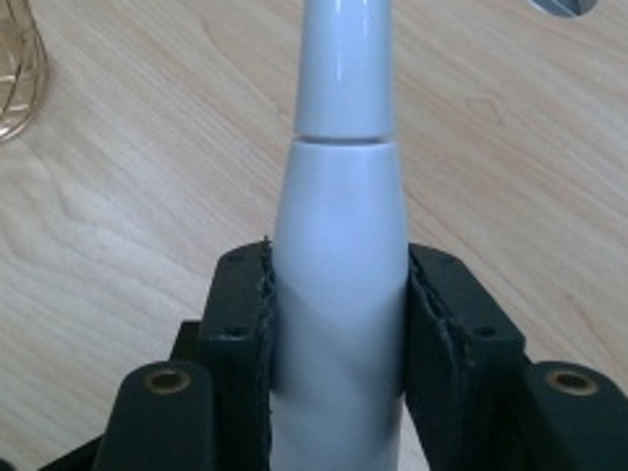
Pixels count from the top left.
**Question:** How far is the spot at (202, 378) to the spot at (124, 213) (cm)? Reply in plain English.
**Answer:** Best guess: 17.6 centimeters.

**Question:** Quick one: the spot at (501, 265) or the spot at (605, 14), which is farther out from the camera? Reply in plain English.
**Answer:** The more distant is the spot at (605, 14).

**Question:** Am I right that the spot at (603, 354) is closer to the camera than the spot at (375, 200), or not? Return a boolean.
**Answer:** false

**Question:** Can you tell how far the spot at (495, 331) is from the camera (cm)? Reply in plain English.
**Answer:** Roughly 7.5 centimeters from the viewpoint.

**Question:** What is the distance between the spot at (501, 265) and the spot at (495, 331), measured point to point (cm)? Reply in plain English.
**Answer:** 18.8 centimeters

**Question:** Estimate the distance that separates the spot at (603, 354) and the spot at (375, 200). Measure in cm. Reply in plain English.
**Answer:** About 20.5 centimeters.

